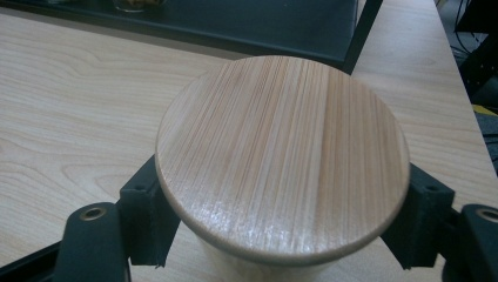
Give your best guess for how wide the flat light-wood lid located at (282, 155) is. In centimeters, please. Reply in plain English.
The flat light-wood lid located at (282, 155): about 6.9 cm.
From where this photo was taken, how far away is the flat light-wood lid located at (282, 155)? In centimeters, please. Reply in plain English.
7.0 cm or so.
